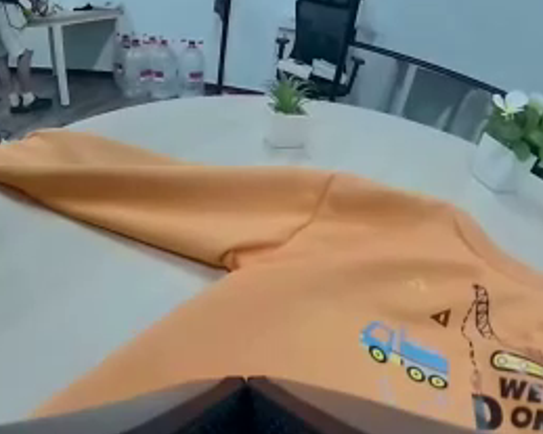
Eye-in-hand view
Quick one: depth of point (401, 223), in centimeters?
25.6
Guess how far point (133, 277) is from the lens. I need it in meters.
0.197
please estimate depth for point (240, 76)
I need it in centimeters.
287.3
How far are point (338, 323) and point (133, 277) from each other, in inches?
5.3
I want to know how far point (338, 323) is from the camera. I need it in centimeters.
17.6
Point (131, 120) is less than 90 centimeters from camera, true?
Yes.
